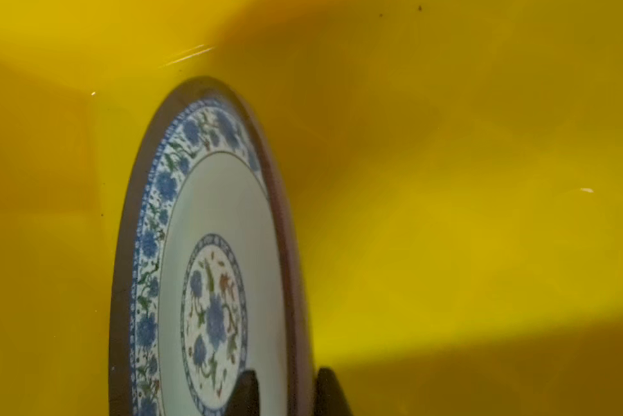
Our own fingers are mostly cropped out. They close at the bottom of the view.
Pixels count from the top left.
How far ahead of the fingertips, along the approach axis, is the blue-and-white floral plate near 203,245? Report lengths in inches.
1.8
How far should the hand move laterally to line up with the blue-and-white floral plate near 203,245? Report lengths in inches.
left by 0.9
